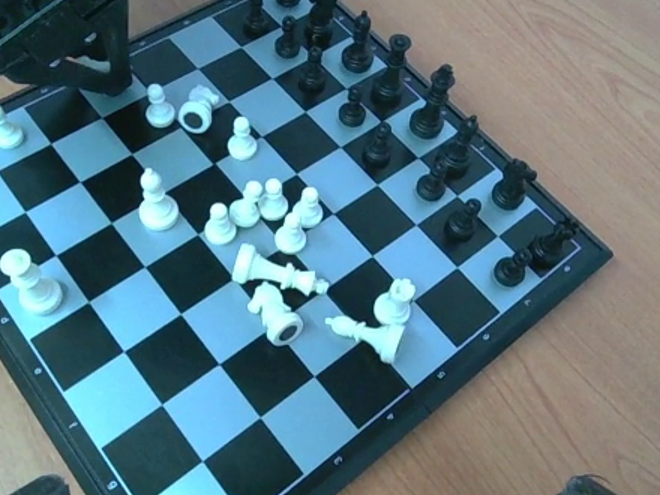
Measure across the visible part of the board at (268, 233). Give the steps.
Physical span ≈ 28.1 cm
Edge pixels: (25, 394), (457, 110)
Span in the image = √((457 − 25)² + (394 − 110)²) = 517 px
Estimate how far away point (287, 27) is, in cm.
34.3
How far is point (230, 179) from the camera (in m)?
0.317
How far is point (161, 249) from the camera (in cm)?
29.6
